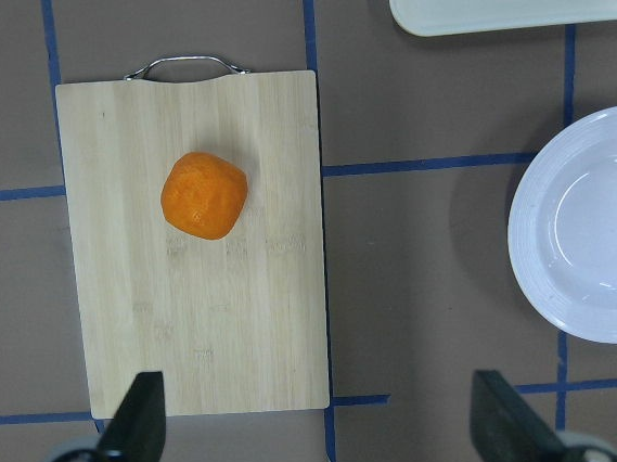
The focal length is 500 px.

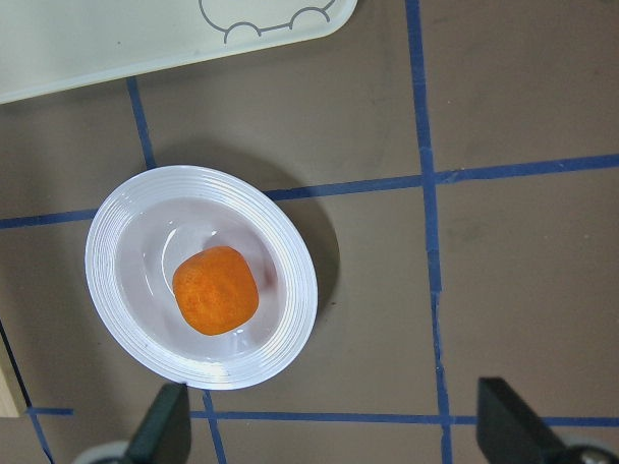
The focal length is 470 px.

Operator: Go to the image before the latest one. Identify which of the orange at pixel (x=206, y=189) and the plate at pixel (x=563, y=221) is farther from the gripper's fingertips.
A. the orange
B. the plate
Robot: B
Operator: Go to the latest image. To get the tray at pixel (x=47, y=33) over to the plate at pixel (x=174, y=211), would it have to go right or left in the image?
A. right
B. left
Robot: A
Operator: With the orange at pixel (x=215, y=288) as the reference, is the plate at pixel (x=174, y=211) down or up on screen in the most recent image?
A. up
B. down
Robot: A
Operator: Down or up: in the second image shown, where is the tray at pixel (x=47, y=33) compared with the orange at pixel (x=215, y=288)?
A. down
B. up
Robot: B
